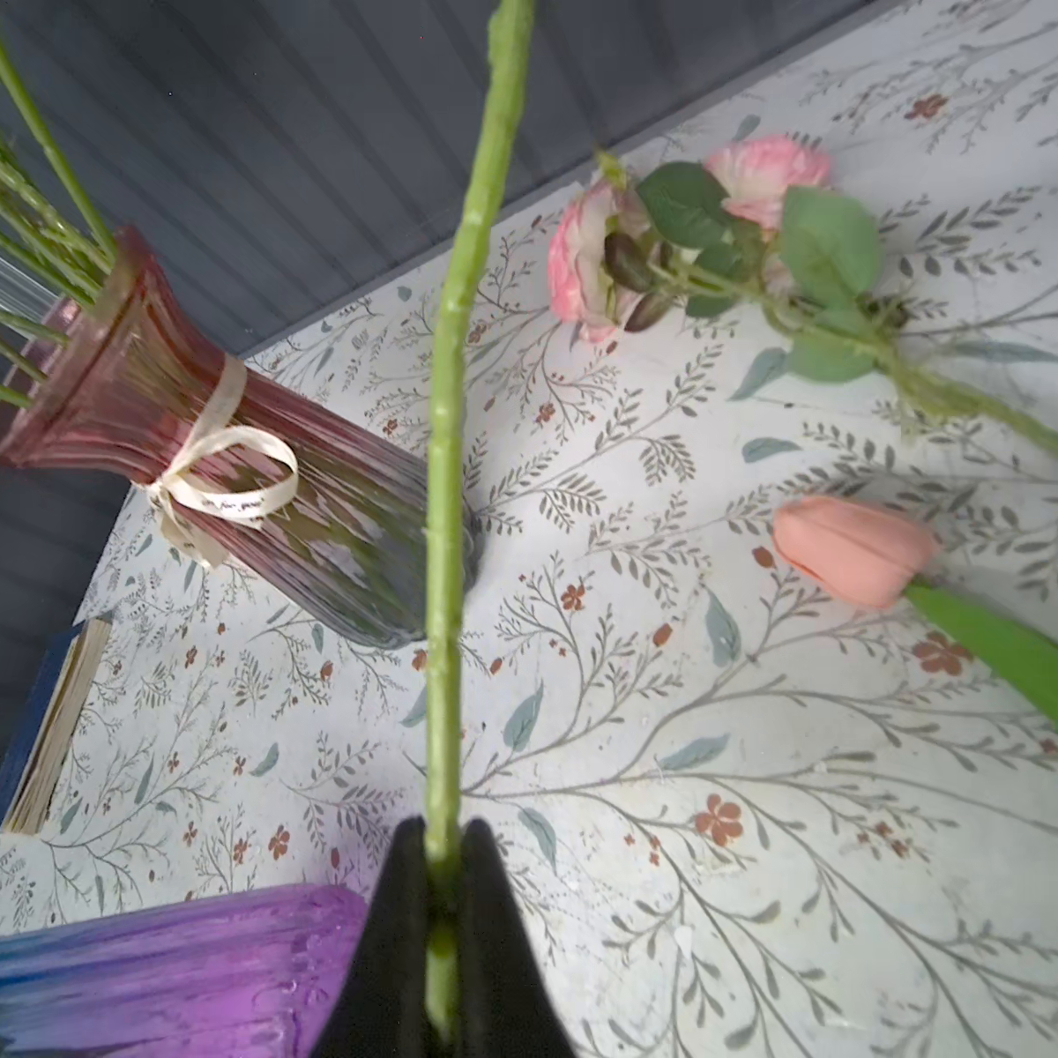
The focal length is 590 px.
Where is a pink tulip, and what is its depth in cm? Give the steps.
Pixel: (861, 548)
Opposite edges: (832, 595), (867, 505)
Size in pixels = √((867 - 832)² + (595 - 505)²) = 97 px
True size ≈ 3.2 cm
Depth = focal length × true size / size in pixels = 590 × 3.2 / 97 = 19.5 cm
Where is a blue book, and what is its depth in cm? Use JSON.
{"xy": [39, 743], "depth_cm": 55.7}
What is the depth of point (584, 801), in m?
0.24
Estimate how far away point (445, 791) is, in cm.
8.5
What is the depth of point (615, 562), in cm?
28.3
